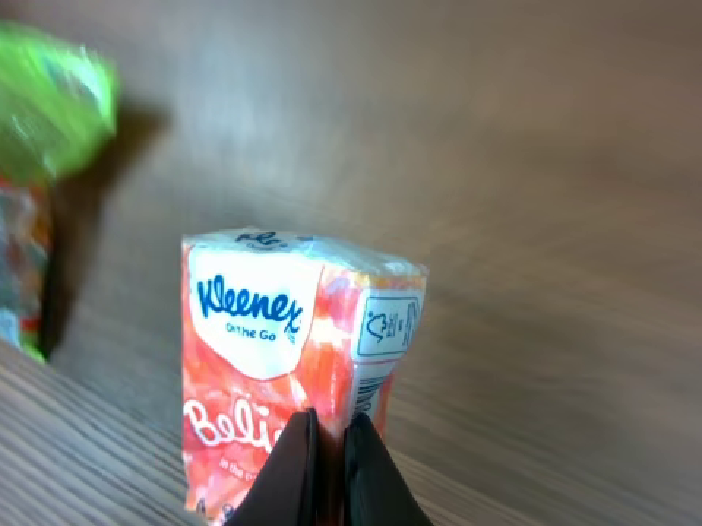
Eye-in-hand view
Query: Please tell me the depth of the point at (100, 177) as seen from the camera.
Result: Looks like 251 millimeters.
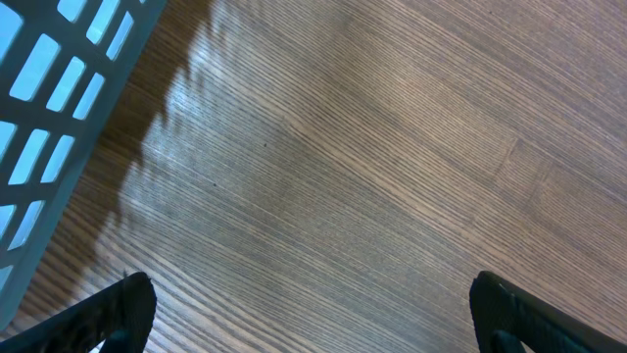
Query: Please tell me the depth of the point at (571, 224) as seen from the camera.
Result: Looks like 258 millimeters.
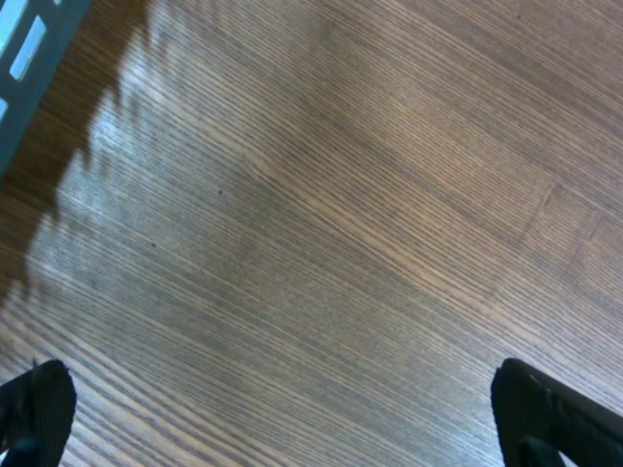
Query: Please tell me the depth of the point at (610, 322) as seen from the camera.
Result: Looks like 268 millimeters.
